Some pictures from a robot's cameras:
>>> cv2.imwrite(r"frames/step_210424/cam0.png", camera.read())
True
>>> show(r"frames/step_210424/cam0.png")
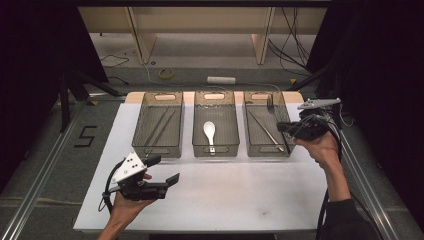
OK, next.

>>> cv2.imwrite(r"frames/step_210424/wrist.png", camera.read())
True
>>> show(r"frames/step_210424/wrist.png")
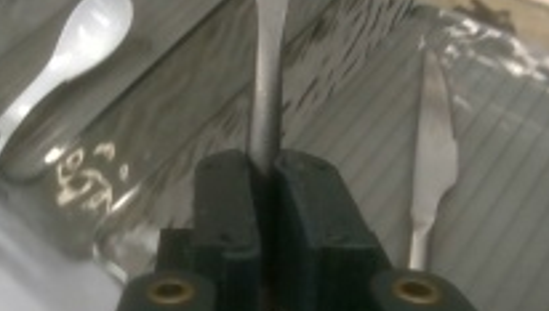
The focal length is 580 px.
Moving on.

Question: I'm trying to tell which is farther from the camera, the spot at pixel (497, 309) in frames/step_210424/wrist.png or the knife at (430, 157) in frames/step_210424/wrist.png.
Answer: The knife at (430, 157) in frames/step_210424/wrist.png

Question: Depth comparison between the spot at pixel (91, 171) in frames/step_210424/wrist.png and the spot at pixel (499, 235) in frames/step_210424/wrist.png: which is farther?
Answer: The spot at pixel (499, 235) in frames/step_210424/wrist.png

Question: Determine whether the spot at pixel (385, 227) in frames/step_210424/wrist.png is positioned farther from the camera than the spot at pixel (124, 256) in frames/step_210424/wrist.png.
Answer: Yes

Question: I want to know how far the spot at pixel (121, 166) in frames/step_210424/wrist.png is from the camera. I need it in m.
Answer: 0.257 m

